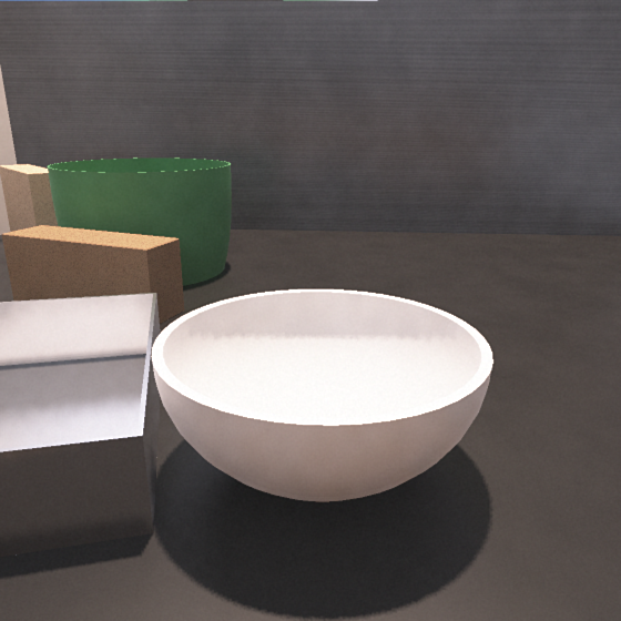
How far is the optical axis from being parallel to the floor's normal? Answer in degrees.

70

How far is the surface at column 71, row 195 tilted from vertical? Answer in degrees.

1

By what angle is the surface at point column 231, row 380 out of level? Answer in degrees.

51

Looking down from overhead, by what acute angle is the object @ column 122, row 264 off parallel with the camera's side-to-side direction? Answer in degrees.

21

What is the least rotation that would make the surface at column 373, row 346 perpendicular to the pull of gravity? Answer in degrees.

61

